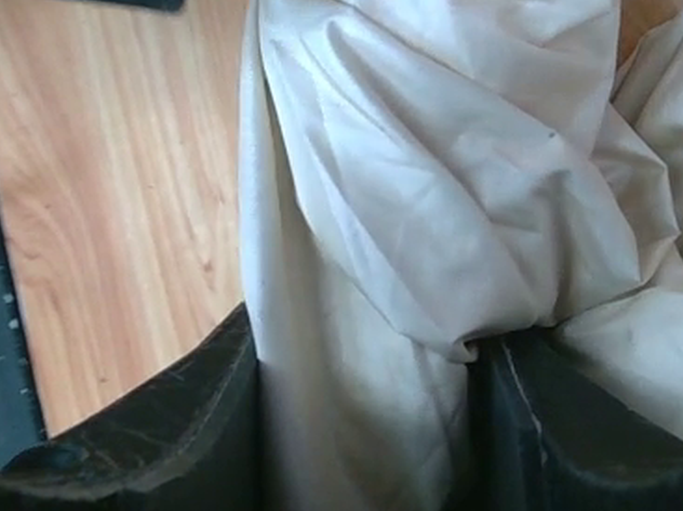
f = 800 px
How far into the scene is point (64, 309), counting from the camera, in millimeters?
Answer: Point (64, 309) sits about 233mm away.
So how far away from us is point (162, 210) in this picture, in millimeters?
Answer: 205mm, roughly.
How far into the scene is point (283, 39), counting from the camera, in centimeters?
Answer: About 11.2cm from the camera.
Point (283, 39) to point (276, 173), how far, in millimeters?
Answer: Close to 19mm.
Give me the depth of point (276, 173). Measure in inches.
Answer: Around 4.4in.
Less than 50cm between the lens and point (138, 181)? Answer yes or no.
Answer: Yes
